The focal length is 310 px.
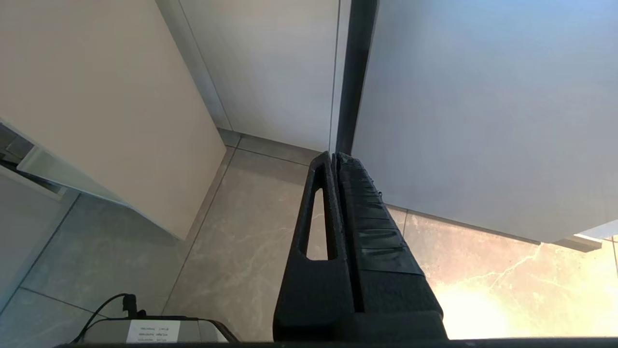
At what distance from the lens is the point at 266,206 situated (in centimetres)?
91.9

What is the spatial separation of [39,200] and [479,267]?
117.9cm

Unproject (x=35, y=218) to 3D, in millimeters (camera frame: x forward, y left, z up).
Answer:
(801, 718, -122)

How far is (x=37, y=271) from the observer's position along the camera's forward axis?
845 mm

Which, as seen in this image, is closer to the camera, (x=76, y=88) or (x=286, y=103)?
(x=76, y=88)

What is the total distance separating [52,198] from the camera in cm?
83.3

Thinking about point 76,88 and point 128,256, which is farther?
point 128,256

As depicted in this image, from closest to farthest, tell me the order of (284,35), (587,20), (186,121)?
(587,20)
(284,35)
(186,121)

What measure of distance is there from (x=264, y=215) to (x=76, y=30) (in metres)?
0.619

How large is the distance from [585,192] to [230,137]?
91.8cm

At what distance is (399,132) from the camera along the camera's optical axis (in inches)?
23.81

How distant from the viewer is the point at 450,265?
0.843 metres

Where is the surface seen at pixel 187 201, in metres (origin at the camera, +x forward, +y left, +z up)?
(0.783, 0.312, -0.076)

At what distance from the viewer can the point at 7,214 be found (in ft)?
2.409

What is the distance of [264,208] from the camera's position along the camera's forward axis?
3.006 ft

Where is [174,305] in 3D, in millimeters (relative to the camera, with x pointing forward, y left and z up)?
(818, 363, -354)

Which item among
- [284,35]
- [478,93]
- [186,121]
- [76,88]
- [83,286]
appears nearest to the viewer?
[76,88]

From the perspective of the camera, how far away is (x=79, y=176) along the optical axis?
31.23 inches

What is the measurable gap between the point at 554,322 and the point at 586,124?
1.877 feet

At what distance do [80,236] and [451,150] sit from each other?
1.002 metres

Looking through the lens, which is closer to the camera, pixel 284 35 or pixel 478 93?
pixel 478 93

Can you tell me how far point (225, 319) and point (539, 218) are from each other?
82.1 cm

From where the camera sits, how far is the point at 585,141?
19.50 inches
